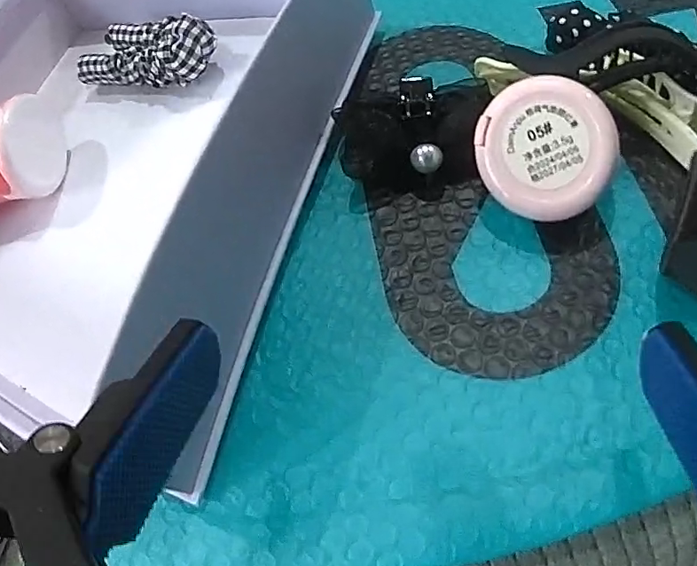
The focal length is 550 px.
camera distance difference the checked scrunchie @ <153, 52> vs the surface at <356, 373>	54 millimeters.
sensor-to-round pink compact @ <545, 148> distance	165 millimeters.
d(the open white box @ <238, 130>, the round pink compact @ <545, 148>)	99 millimeters.
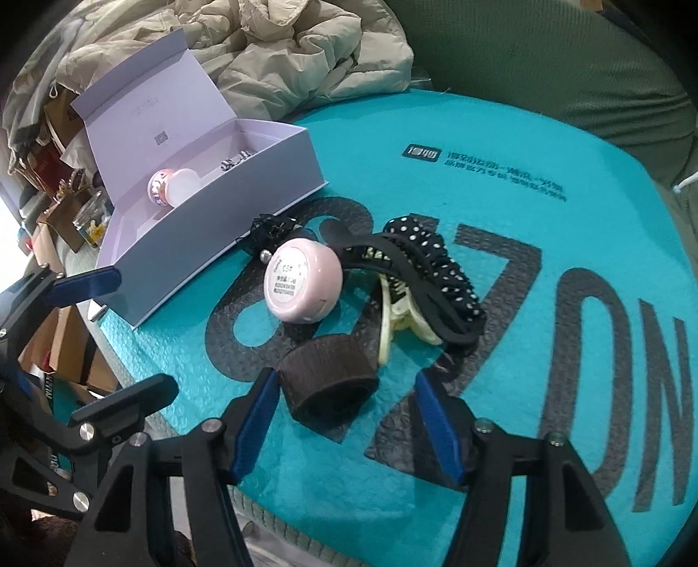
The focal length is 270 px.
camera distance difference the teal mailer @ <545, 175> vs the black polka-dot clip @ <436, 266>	70 millimeters.
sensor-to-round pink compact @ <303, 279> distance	141 millimeters.
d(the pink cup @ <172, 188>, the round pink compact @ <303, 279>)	237 millimeters.
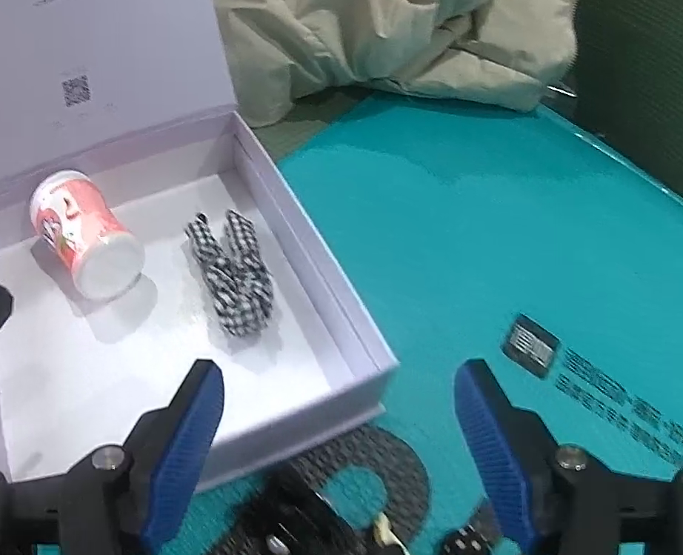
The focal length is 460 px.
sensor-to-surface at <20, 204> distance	268 millimeters.
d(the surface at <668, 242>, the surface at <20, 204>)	573 millimeters.
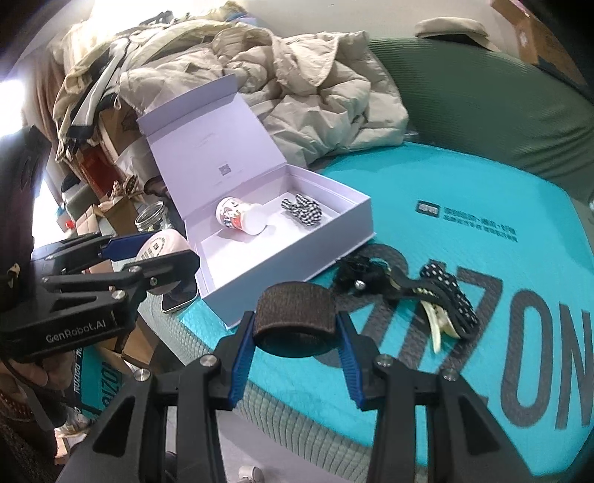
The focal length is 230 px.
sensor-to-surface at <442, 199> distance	327 millimeters.
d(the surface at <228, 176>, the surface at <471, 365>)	455 millimeters.
